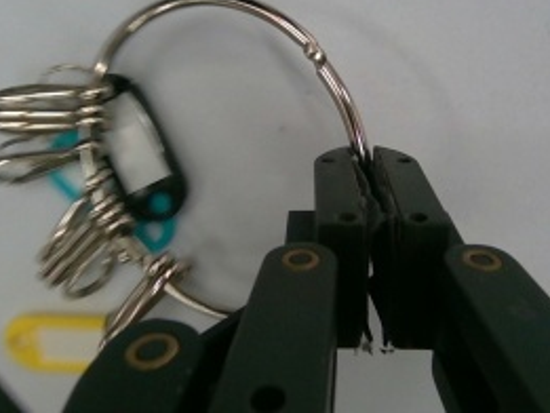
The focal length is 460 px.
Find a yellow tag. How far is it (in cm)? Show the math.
Position in the image: (53, 340)
Edge pixels: (52, 372), (55, 315)
Apparent size = sqrt((55 - 52)^2 + (372 - 315)^2) = 57 px
Real size: about 2.0 cm
Distance = focal length * real size / apparent size = 460 * 2.0 / 57 = 16.1 cm
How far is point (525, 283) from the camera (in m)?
0.07
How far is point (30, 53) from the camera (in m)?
0.14
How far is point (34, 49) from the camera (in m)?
0.14
